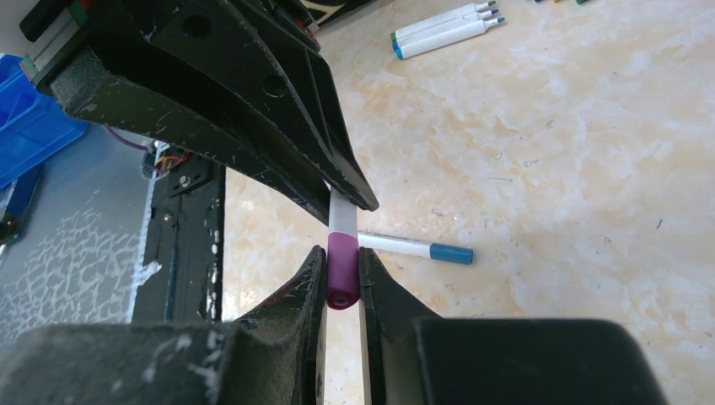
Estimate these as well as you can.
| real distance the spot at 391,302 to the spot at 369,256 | 4.0 centimetres |
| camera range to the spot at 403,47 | 39.0 centimetres |
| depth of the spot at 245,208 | 40.7 centimetres |
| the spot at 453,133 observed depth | 32.9 centimetres |
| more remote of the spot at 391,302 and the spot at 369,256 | the spot at 369,256 |
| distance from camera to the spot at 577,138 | 27.6 centimetres |
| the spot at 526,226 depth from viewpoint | 26.5 centimetres |
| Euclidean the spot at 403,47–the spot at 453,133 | 12.6 centimetres |
